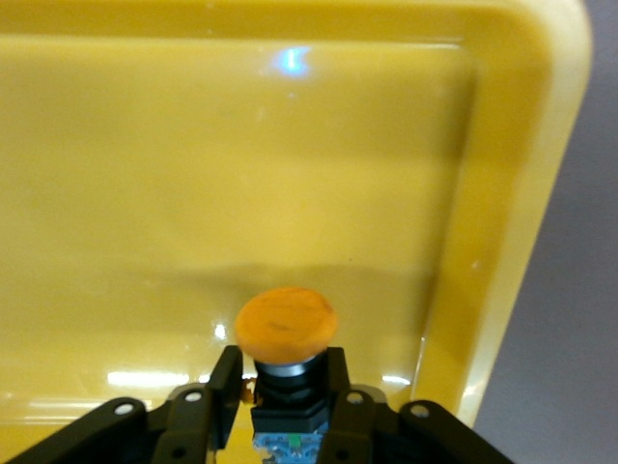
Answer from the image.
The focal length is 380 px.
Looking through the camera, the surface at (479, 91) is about 14.7 cm away.
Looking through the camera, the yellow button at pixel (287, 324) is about 14.3 cm away.
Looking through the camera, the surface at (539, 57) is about 12.0 cm away.
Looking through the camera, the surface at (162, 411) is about 11.7 cm away.
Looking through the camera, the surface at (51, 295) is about 18.8 cm away.
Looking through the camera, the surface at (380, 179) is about 16.5 cm away.
